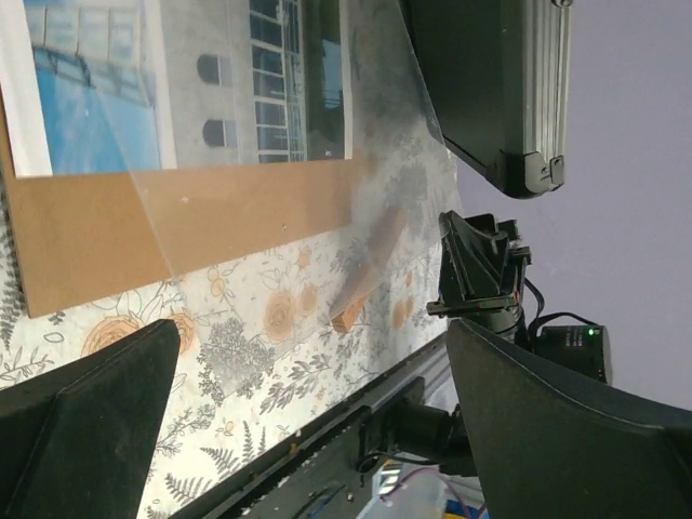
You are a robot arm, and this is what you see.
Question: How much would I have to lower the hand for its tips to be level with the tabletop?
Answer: approx. 136mm

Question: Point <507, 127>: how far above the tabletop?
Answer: approx. 137mm

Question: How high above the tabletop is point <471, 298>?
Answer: approx. 122mm

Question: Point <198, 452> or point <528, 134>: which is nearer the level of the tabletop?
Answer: point <198, 452>

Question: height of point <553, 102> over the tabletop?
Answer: approx. 169mm

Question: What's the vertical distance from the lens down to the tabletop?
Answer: approx. 213mm

